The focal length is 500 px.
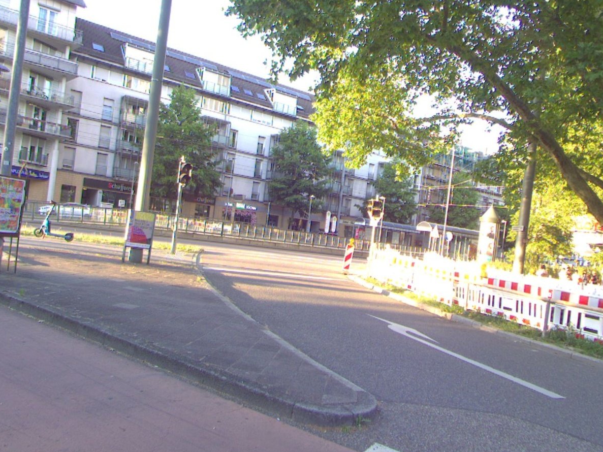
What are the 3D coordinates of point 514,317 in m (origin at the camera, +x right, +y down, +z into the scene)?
(4.90, 2.03, 11.33)

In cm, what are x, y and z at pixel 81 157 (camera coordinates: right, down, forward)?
(-2230, -670, 5155)

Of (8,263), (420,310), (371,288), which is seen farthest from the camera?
(371,288)

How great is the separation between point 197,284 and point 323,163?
167ft

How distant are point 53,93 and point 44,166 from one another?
22.5ft

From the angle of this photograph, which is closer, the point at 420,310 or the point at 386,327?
the point at 386,327

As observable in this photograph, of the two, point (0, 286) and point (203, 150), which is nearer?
point (0, 286)

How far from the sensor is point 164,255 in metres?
17.5

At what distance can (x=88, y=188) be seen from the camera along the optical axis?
5199 centimetres

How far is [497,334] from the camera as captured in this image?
34.3 ft

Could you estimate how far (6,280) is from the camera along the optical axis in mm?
7752

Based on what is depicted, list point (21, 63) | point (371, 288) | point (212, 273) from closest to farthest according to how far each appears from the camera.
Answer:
1. point (21, 63)
2. point (212, 273)
3. point (371, 288)

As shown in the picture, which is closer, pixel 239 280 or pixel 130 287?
pixel 130 287

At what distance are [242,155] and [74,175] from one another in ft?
62.5

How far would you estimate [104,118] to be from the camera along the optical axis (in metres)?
53.0

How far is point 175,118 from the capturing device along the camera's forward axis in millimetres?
49561

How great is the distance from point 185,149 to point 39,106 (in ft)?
45.8

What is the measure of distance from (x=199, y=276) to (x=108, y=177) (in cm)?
4484

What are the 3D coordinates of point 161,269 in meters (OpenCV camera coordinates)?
(-3.37, 1.03, 12.19)

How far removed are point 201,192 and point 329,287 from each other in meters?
39.0

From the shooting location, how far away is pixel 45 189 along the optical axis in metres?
49.8

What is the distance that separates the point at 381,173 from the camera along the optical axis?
7480 centimetres

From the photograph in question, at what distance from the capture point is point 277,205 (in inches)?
2482
